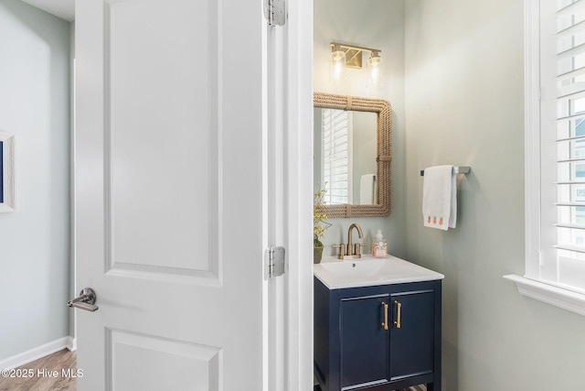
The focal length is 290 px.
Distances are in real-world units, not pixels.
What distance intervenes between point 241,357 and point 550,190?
134cm

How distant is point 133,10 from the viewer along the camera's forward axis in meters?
0.93

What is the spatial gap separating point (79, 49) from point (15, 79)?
1740mm

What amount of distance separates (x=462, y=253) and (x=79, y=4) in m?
2.03

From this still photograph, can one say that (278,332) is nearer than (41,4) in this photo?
Yes

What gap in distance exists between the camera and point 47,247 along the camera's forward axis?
229 cm

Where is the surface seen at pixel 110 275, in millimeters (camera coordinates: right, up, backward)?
(-612, -267, -963)

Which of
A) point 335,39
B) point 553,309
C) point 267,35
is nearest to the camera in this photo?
point 267,35

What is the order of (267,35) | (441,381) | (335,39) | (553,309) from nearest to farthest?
(267,35) < (553,309) < (441,381) < (335,39)

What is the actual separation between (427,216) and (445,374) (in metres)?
0.93

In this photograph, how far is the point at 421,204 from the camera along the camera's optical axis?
6.18 feet

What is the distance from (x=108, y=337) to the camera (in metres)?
0.97

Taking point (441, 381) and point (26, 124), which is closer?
point (441, 381)

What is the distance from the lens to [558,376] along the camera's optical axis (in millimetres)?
1130

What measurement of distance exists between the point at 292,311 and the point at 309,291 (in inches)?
3.3

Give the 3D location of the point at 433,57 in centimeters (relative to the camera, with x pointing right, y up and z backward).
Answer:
(88, 86, -179)

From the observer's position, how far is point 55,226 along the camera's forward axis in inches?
91.7

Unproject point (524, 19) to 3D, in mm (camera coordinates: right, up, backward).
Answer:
(1002, 759, -1241)

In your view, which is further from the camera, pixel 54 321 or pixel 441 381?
pixel 54 321

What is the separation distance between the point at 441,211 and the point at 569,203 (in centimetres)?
54

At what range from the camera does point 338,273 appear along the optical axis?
1.75 meters

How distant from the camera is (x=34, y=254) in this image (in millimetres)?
2209

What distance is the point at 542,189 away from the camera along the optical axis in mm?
1194
